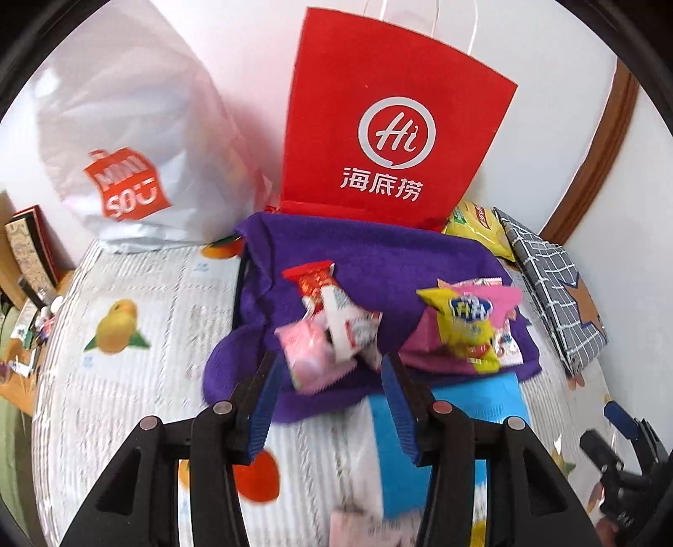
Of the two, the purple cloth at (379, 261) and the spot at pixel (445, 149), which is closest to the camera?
the spot at pixel (445, 149)
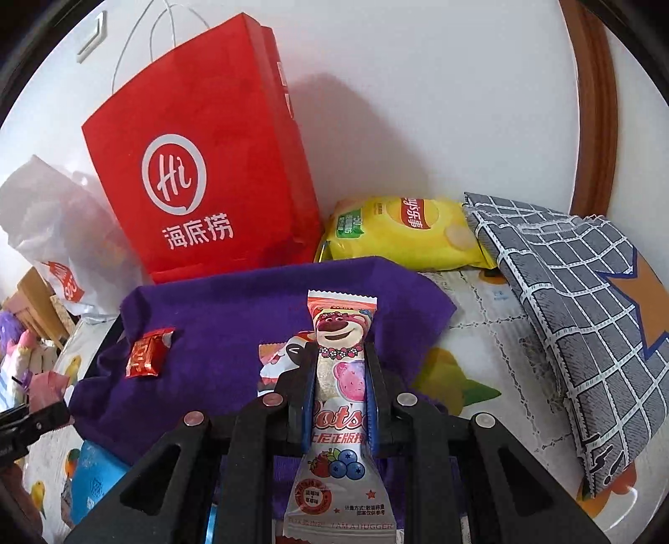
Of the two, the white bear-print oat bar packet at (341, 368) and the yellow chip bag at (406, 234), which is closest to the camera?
the white bear-print oat bar packet
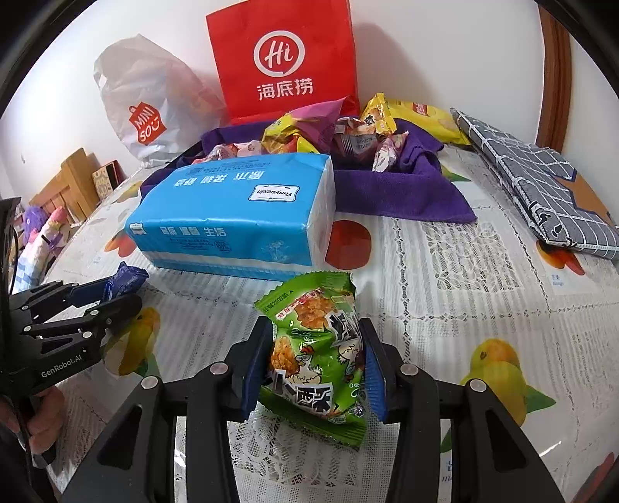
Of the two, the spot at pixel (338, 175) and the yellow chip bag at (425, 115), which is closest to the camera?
the spot at pixel (338, 175)
